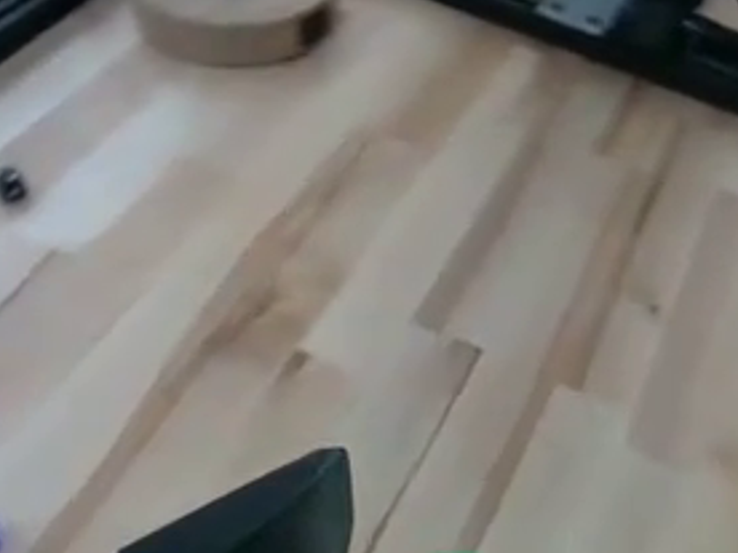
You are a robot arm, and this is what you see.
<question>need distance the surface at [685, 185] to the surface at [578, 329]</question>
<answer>around 14.9 centimetres</answer>
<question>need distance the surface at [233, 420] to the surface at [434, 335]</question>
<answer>around 11.2 centimetres</answer>
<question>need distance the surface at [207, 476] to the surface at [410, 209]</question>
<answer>around 20.2 centimetres</answer>
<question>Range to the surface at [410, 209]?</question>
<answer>around 53.4 centimetres</answer>
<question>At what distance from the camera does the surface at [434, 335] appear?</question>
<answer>around 47.3 centimetres</answer>
